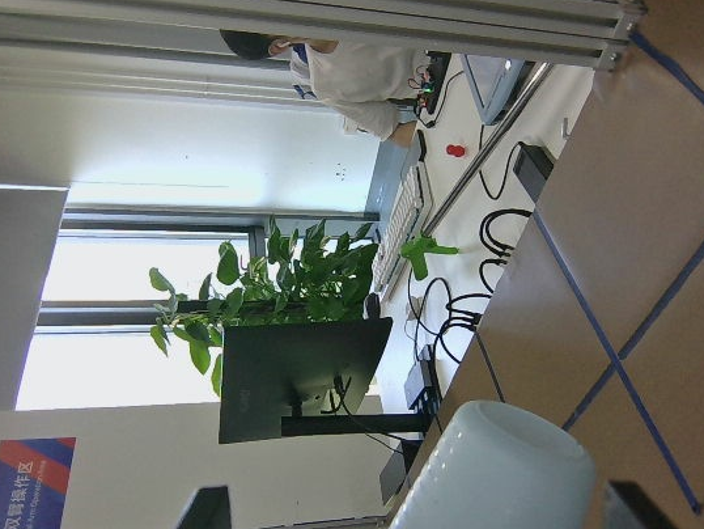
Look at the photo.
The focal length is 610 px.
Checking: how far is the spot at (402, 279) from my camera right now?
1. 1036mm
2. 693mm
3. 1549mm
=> 3
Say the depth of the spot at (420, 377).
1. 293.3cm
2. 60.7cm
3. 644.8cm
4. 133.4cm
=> 4
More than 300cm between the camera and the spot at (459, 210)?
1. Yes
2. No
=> 2
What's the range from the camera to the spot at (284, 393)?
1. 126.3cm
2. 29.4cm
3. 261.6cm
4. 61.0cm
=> 1
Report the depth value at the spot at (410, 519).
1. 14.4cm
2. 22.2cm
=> 2
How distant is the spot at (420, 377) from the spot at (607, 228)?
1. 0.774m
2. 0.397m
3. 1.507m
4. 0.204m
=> 1
